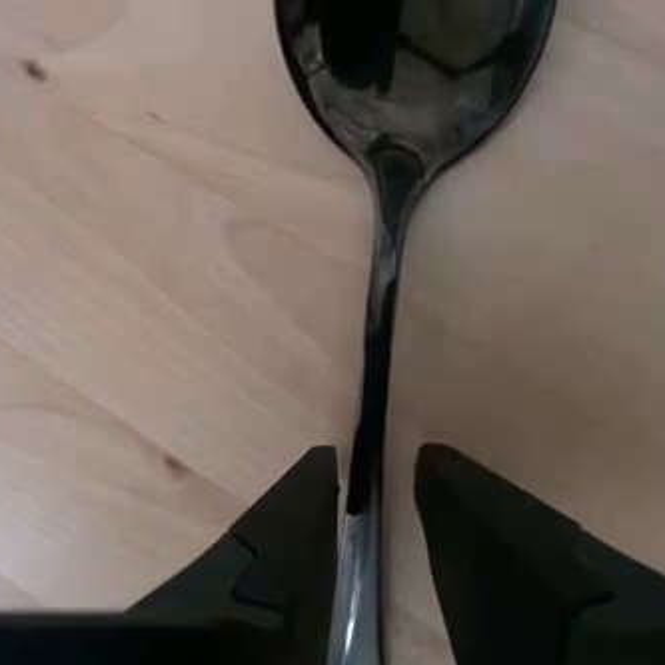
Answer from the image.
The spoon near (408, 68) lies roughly 6.2 centimeters from the fingertips.
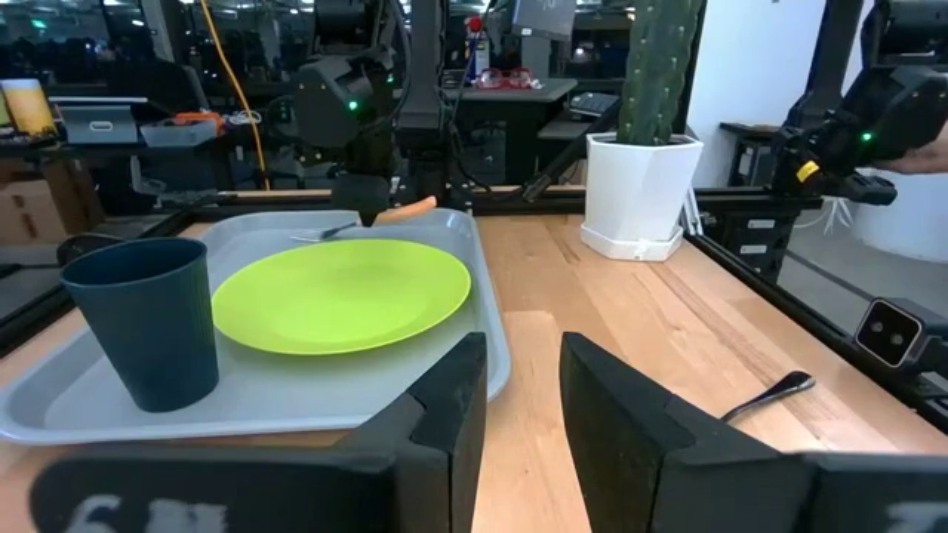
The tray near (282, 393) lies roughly 29.8 centimeters from the fingertips.
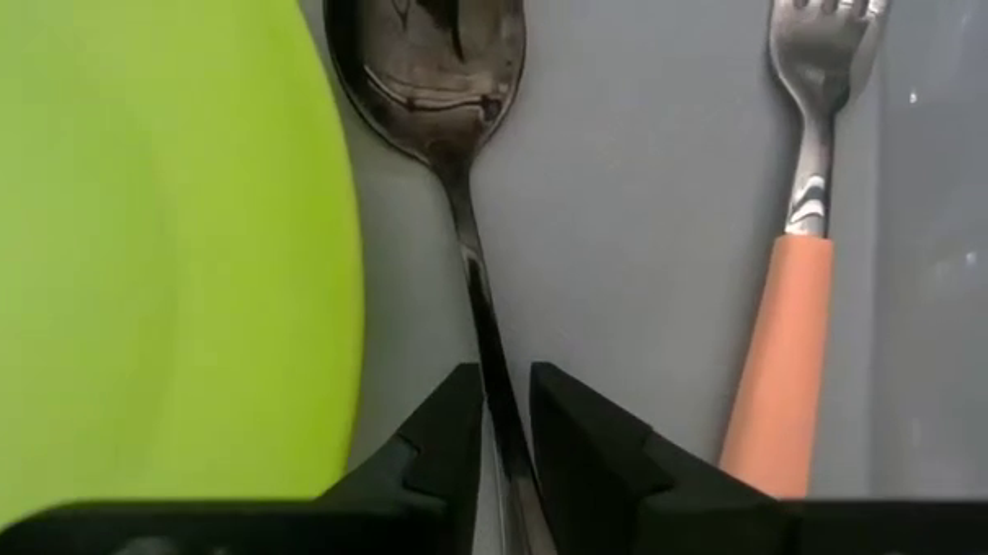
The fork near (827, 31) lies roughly 10.0 centimeters from the fingertips.
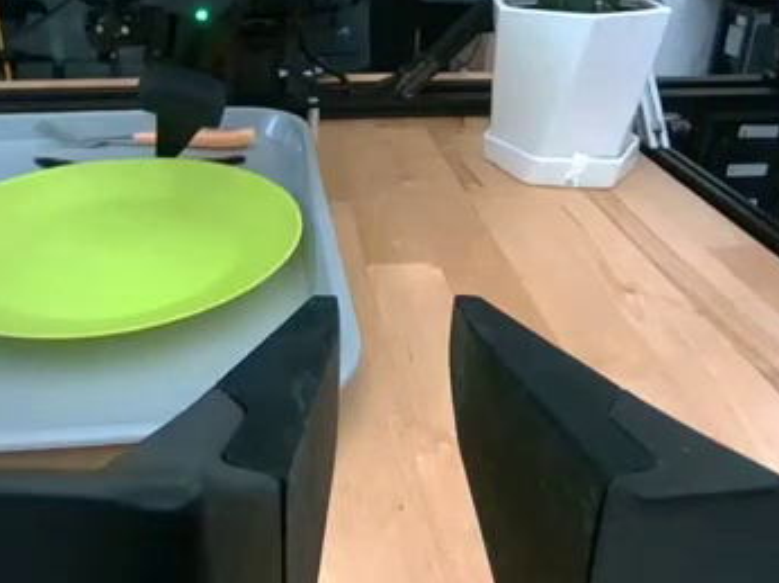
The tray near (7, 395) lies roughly 30.0 centimeters from the fingertips.
